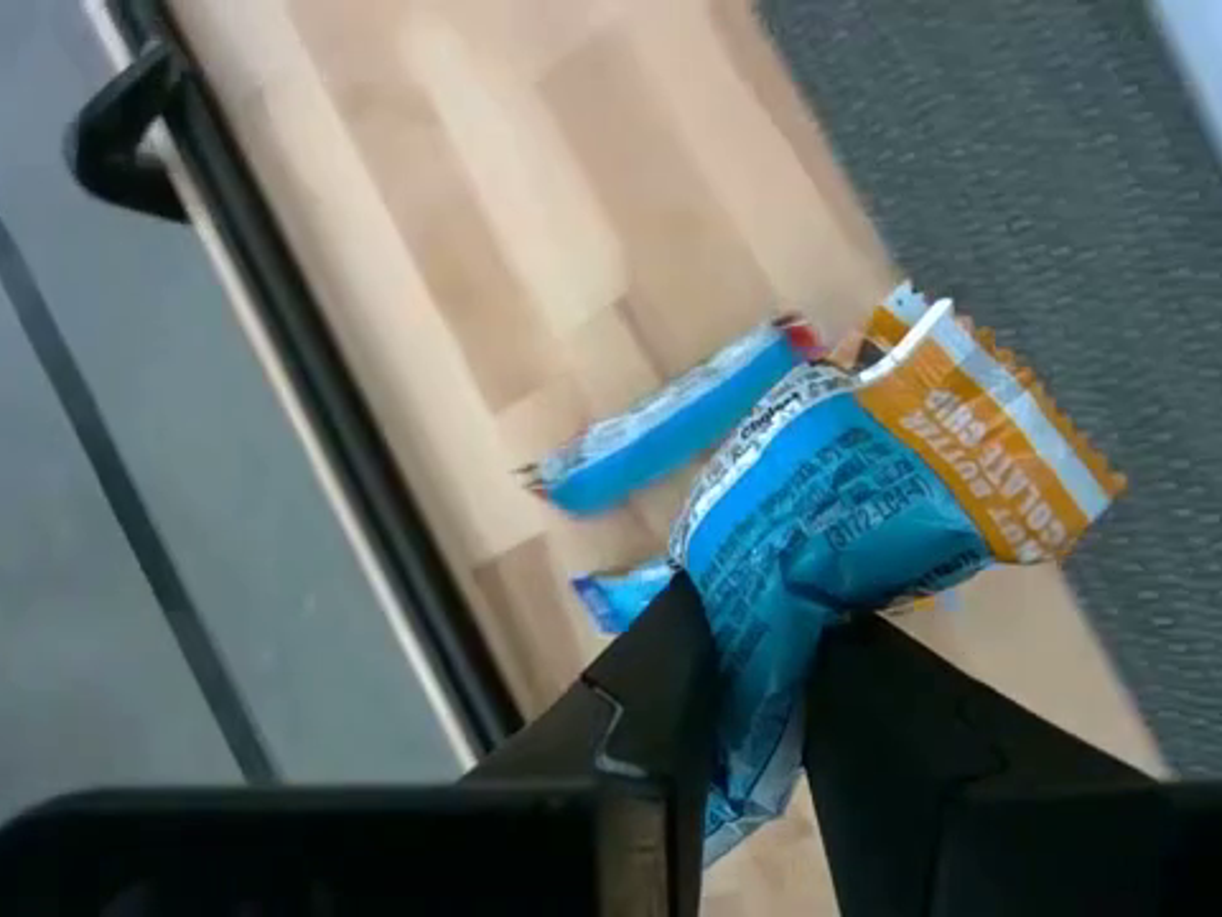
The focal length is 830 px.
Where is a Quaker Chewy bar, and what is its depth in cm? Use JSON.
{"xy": [632, 447], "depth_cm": 31.5}
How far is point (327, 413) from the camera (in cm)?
36.9
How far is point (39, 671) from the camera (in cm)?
164.8
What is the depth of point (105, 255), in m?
1.482
